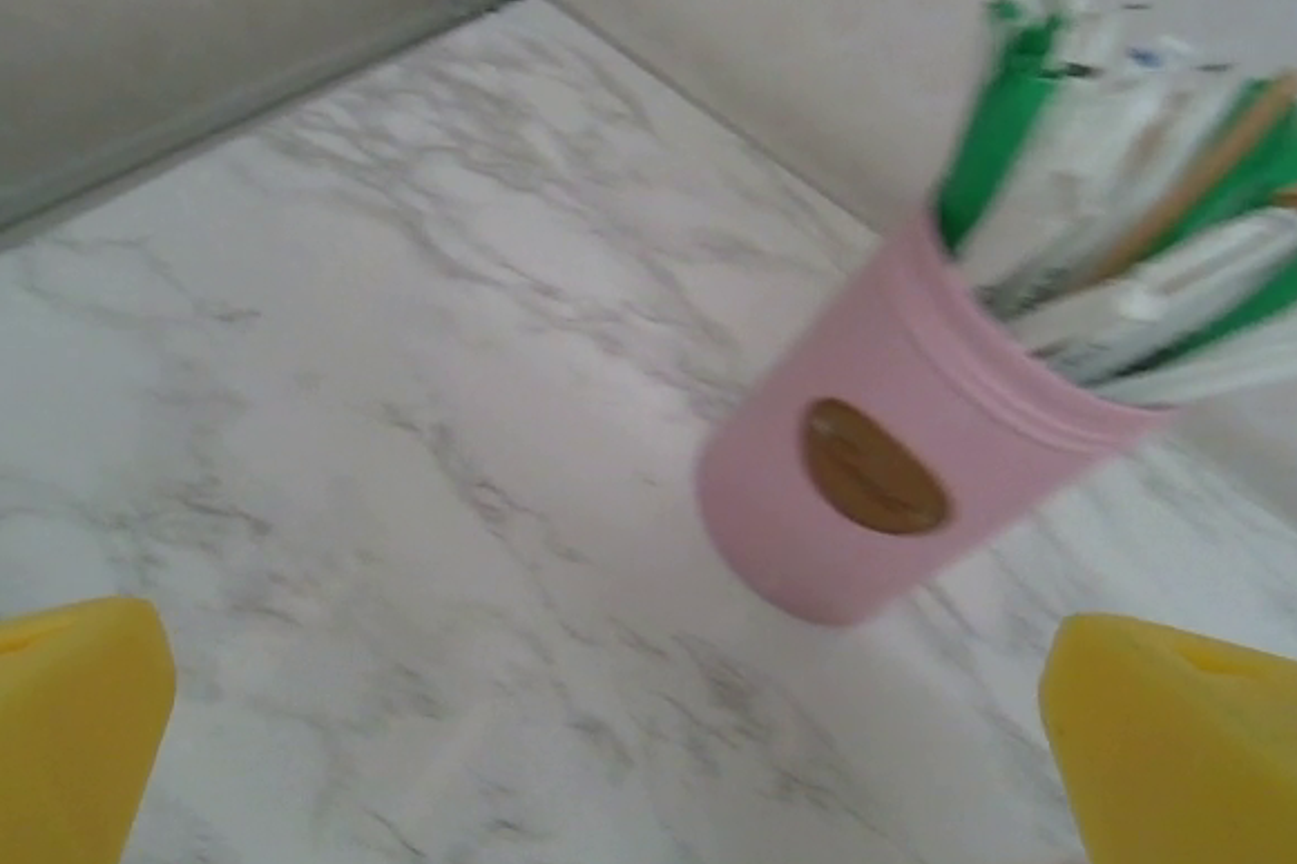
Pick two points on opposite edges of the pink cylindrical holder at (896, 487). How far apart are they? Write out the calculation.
Physical span ≈ 9.5 cm
Edge pixels: (790, 348), (996, 533)
Span in the image = √((996 − 790)² + (533 − 348)²) = 277 px
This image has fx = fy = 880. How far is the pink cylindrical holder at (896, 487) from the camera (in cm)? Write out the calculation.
Distance from the camera = focal length × physical span / span in the image = 880 × 9.5 / 277 = 30.2 cm
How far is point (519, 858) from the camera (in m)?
0.261
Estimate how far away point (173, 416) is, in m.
0.304
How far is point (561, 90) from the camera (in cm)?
52.0
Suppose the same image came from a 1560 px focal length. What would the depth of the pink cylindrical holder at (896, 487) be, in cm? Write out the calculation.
Distance from the camera = focal length × physical span / span in the image = 1560 × 9.5 / 277 = 53.5 cm
